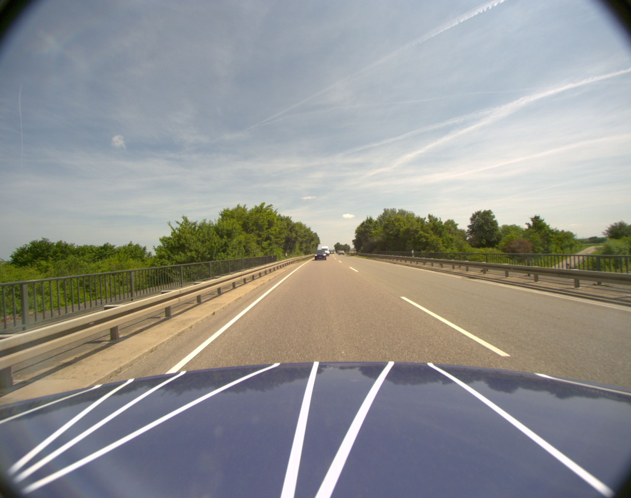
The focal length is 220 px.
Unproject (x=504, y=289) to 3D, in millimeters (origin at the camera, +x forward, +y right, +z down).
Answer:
(8362, 7094, 1455)

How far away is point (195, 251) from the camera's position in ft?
62.7

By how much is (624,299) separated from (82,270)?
132 ft

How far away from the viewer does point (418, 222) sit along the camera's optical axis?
109 ft

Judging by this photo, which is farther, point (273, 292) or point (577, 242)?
point (577, 242)

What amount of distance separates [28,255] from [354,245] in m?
66.6

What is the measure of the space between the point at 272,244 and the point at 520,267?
26.4 meters

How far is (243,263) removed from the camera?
54.0 ft

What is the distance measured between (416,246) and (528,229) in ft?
165

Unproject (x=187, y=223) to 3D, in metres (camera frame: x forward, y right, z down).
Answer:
(19.88, -11.57, -2.49)

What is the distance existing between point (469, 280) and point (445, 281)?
1533mm

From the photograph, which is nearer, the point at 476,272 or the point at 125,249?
the point at 476,272

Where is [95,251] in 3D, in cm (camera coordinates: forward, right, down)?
(3191, -3190, 5)

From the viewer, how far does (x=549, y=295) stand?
7.17 metres

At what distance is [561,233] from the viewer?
6478 cm

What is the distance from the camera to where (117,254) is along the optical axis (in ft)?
97.6

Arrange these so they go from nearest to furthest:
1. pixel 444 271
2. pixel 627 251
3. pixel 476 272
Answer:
pixel 476 272 → pixel 444 271 → pixel 627 251

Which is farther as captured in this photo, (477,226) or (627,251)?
(627,251)

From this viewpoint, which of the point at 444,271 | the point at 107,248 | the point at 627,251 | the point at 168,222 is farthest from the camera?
the point at 627,251

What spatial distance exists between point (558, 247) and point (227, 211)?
8787cm

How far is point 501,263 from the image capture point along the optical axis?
11.3 metres

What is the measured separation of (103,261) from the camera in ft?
101

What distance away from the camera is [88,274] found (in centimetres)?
2486
